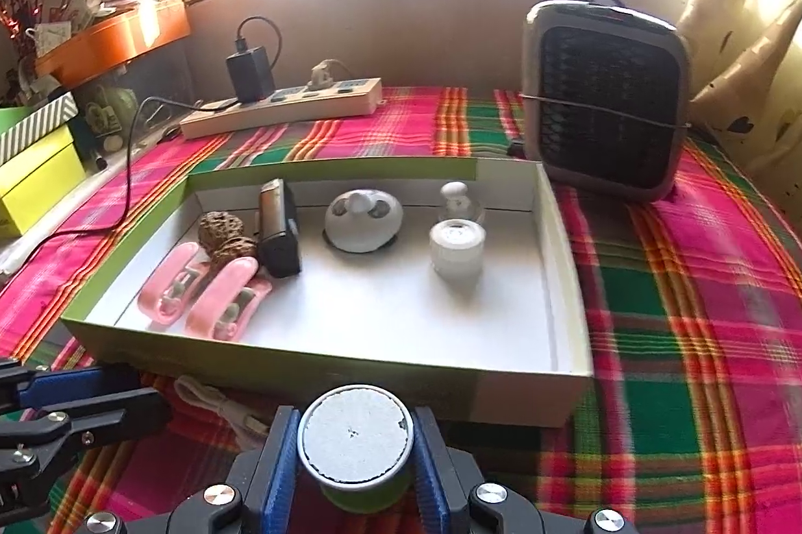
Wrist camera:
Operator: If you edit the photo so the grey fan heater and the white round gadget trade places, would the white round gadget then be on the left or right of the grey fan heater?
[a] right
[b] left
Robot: a
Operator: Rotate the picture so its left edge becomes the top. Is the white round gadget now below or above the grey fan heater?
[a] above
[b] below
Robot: a
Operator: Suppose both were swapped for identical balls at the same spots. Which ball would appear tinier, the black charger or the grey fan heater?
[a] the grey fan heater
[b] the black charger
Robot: b
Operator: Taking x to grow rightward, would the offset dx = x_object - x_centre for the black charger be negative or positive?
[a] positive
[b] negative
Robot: b
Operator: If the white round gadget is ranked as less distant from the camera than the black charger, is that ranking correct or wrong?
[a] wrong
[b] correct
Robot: b
